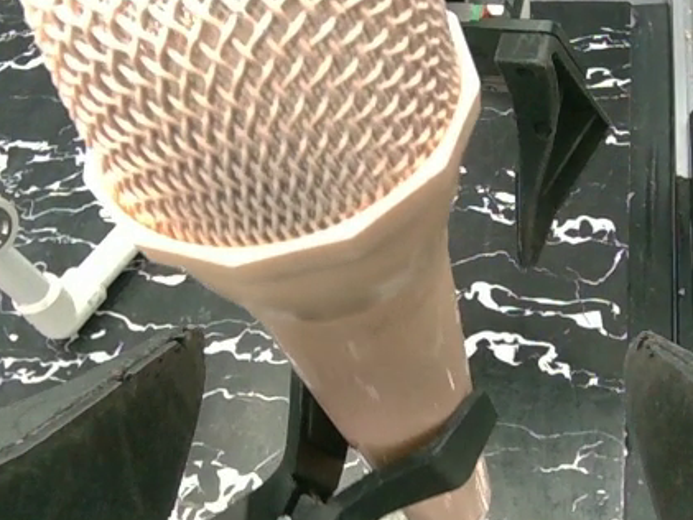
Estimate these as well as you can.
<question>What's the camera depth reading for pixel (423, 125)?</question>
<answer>Roughly 3.2 inches from the viewpoint.</answer>
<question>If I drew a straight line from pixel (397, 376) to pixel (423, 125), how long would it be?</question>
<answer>It's about 2.3 inches.</answer>
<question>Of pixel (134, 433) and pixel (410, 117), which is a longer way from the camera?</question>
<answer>Pixel (134, 433), I'd say.</answer>
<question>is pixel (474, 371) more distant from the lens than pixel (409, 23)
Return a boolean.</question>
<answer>true</answer>
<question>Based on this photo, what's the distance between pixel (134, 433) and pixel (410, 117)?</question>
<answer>roughly 2.8 inches</answer>
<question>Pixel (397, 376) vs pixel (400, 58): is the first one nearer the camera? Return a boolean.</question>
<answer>false</answer>
